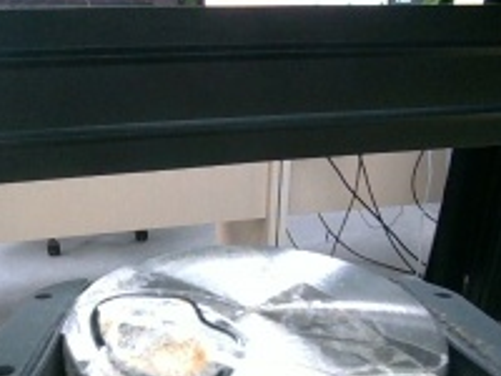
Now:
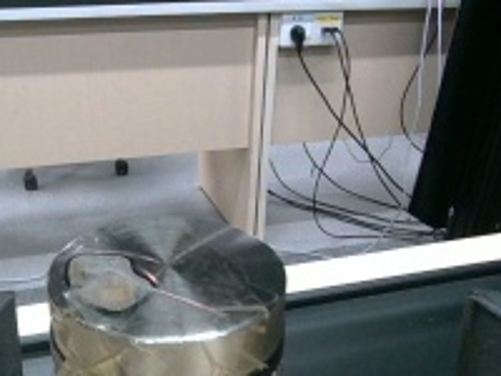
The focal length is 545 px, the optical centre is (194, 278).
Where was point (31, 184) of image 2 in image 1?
[54, 249]
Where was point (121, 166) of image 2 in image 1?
[141, 233]
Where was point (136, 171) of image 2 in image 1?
[155, 238]
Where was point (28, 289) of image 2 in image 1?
hidden
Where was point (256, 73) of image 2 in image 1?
hidden
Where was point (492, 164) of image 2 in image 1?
out of view
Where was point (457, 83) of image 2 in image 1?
[466, 161]
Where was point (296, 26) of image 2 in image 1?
hidden
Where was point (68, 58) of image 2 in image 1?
hidden
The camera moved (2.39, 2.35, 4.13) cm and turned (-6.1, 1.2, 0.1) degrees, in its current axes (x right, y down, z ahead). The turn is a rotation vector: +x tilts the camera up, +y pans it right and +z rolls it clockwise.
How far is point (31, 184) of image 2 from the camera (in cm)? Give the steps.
In image 1: (54, 249)
Lens distortion: small
Corrected for the turn = (54, 249) rotated by (6.1, -1.2, -0.1) degrees = (40, 190)
Shift in x = 40 - 31 = 9 px, too small to triangulate
Estimated depth ≈ 213.0 cm
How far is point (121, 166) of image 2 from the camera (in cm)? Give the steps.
In image 1: (141, 233)
Lens distortion: small
Corrected for the turn = (141, 233) rotated by (6.1, -1.2, -0.1) degrees = (128, 174)
Shift in y = 174 - 166 = 8 px, too small to triangulate
Estimated depth ≈ 230.7 cm
